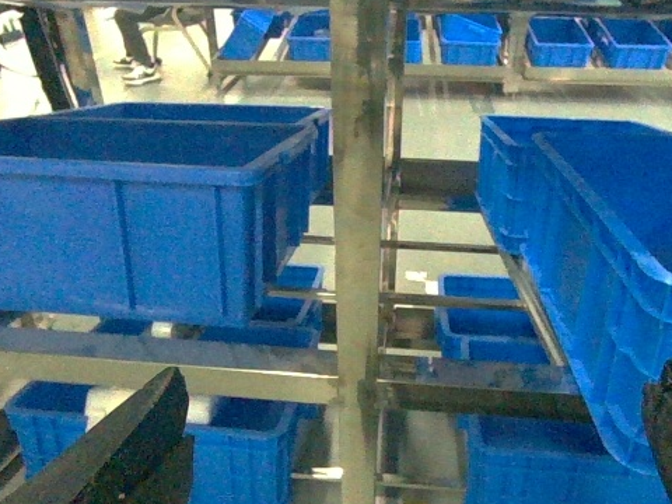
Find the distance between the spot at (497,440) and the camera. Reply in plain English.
From the viewpoint of this photo, the spot at (497,440) is 79.0 centimetres away.

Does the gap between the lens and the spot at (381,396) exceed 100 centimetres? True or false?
False.

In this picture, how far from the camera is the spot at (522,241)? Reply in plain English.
The spot at (522,241) is at a depth of 77.8 centimetres.

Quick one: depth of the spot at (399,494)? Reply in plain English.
The spot at (399,494) sits 116.6 centimetres from the camera.

